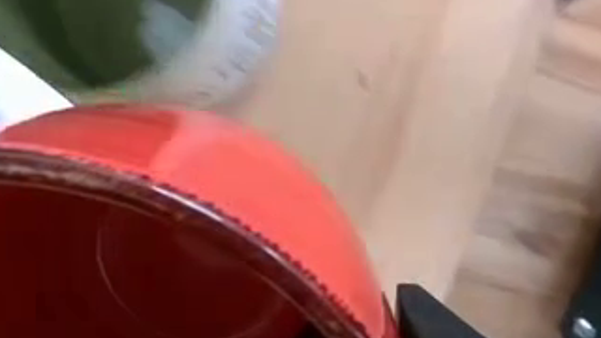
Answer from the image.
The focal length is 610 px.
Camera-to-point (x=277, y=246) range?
Roughly 6.4 centimeters.

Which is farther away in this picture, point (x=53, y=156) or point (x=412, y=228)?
It's point (x=412, y=228).

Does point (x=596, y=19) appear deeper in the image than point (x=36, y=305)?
Yes.

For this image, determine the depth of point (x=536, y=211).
Depth: 30.2 centimeters.

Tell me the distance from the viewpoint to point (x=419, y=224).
26.4 centimeters, roughly.

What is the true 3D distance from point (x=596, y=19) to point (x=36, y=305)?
Around 27.4 centimeters.

